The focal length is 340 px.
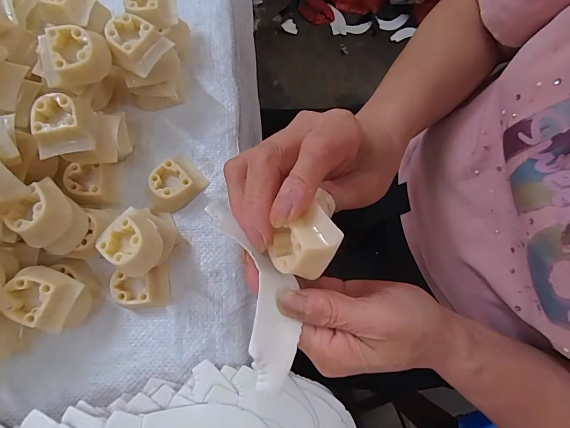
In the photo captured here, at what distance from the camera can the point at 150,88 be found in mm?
286

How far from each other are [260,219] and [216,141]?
0.154 m

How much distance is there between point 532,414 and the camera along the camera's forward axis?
21.7 centimetres

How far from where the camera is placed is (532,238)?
0.216m

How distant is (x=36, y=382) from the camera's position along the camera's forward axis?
0.855 ft

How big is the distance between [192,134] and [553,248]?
276 mm

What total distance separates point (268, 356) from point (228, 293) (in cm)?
11.3

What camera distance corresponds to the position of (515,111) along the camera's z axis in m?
0.225

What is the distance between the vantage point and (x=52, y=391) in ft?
0.853

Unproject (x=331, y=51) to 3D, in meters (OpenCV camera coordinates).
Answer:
(0.154, -0.533, 1.132)

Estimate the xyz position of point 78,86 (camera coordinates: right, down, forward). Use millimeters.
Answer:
(-153, -95, 255)

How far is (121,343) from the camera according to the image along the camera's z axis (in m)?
0.266

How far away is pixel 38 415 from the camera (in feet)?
0.777

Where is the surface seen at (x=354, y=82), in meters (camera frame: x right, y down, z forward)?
(0.224, -0.423, 1.105)

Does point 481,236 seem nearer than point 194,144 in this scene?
Yes

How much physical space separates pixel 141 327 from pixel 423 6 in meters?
1.249

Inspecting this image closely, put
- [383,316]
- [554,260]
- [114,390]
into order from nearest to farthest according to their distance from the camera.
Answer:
[383,316] < [554,260] < [114,390]

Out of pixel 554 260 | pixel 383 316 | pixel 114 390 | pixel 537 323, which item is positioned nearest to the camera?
pixel 383 316

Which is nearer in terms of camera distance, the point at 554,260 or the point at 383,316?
the point at 383,316

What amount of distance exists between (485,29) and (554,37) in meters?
0.077

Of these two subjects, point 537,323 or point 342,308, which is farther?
point 537,323

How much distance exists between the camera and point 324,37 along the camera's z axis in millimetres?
1145

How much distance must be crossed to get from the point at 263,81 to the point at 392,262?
88.9 centimetres
